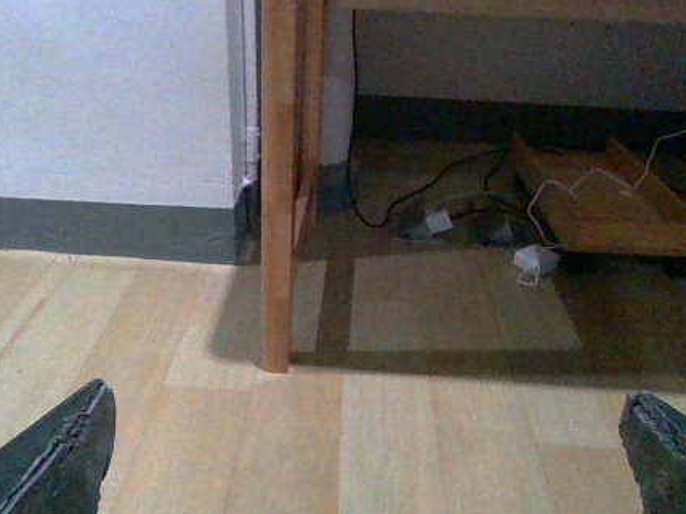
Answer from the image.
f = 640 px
### distance from camera to the spot at pixel (454, 357), in cm?
about 92.9 centimeters

### What is the depth value of the spot at pixel (455, 244), in cm?
about 121.5 centimeters

### So which is further, the spot at pixel (417, 313) or the spot at pixel (273, 476)?
the spot at pixel (417, 313)

### From the camera, how far is the spot at pixel (399, 354), in cm?
about 92.5 centimeters

### Next: the spot at pixel (484, 466) or the spot at pixel (316, 159), which is closer to the camera?
the spot at pixel (484, 466)

### how far is the spot at pixel (273, 476) from the spot at pixel (399, 354) in real life
(Unit: cm)
about 28.3 centimeters

